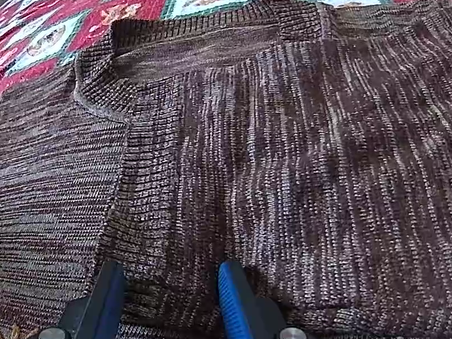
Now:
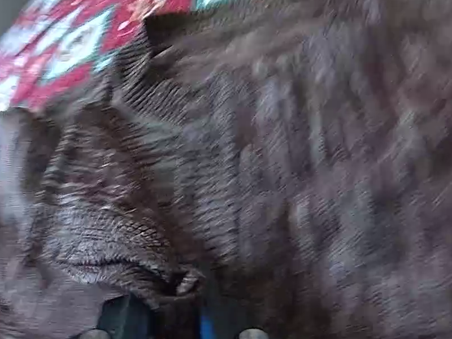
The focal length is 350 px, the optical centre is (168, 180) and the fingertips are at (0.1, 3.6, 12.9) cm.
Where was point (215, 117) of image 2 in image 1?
[162, 111]
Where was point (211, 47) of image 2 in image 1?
[169, 54]
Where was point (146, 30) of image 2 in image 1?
[112, 34]
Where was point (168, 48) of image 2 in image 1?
[130, 51]
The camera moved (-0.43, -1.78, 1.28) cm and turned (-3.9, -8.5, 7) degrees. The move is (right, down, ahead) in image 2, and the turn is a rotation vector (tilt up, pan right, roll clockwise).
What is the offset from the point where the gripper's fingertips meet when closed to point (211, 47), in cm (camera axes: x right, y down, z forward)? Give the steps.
In image 1: (169, 54)
Lens distortion: too large to triangulate
Estimated depth ≈ 20.0 cm
Right of the camera ≈ 2.5 cm
Down from the camera ≈ -8.0 cm
From the fingertips = (right, down, depth) − fingertips = (2.5, -8.0, 20.0) − (0.1, 3.6, 12.9) = (2.4, -11.6, 7.1) cm
Between the fingers? no
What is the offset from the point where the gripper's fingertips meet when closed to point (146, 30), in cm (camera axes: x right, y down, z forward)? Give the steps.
In image 1: (112, 34)
Lens distortion: significant, but it mostly cancels in the depth
With the camera's turn undone = (112, 34) rotated by (3.9, 8.5, -7) degrees = (144, 13)
Shift in y = 13 − 30 = -17 px
Pixels from centre = 13 − 180 = -167 px
Depth = (focal length × move down − pixels from centre × move ahead) / shift = (350 × (-1.78) − (-167) × 1.28) / (-17) = (-623 − (-213.76)) / (-17) = -409.24 / (-17) = 24.1 cm
Right of the camera ≈ -1.7 cm
Down from the camera ≈ -11.1 cm
From the fingertips = (right, down, depth) − fingertips = (-1.7, -11.1, 24.1) − (0.1, 3.6, 12.9) = (-1.8, -14.7, 11.2) cm
Between the fingers? no
